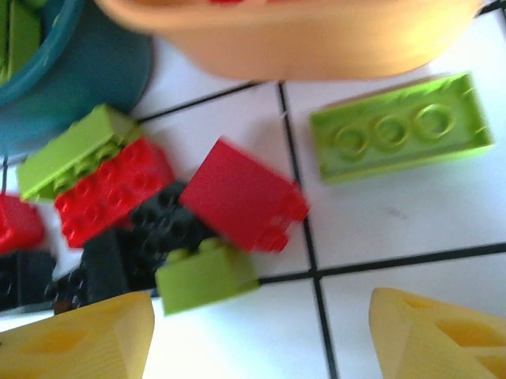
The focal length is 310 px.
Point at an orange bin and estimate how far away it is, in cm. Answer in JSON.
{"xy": [258, 39], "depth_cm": 11.0}
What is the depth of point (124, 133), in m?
0.159
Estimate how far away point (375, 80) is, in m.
0.144
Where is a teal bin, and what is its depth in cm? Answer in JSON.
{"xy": [90, 62], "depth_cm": 14.0}
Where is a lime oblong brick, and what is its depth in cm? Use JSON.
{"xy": [93, 140], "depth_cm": 15.2}
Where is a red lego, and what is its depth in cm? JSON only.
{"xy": [248, 203], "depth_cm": 12.0}
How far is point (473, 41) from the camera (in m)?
0.134
